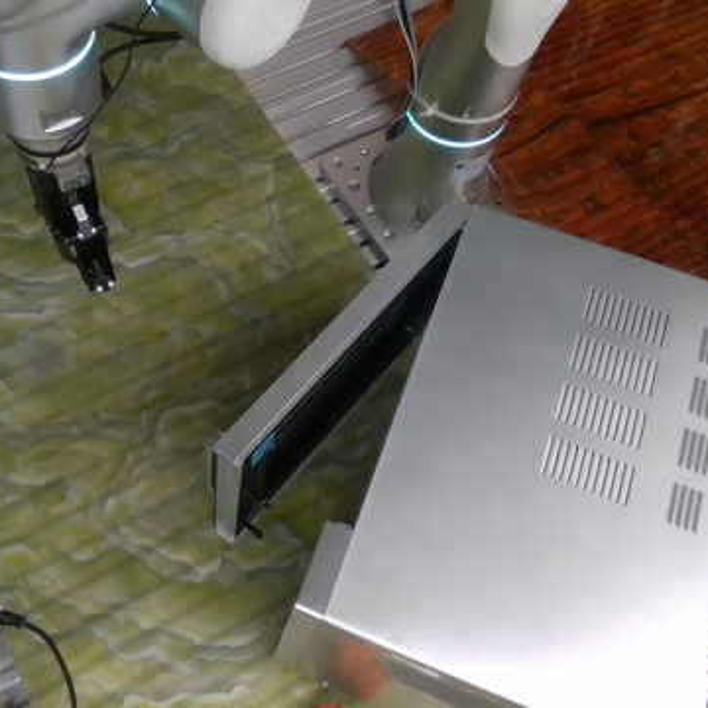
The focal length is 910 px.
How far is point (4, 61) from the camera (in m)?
0.67
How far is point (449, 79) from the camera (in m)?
1.01
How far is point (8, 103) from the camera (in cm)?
70.7
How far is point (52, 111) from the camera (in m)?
0.71
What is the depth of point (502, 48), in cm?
94.2
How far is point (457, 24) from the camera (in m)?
0.96
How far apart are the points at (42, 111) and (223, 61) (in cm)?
15.7
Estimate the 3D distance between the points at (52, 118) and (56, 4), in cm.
10.8
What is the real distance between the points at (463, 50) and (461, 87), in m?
0.05
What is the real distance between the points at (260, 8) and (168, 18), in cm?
7.5
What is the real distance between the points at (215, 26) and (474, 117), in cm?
51.2
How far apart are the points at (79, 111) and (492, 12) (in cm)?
43.9
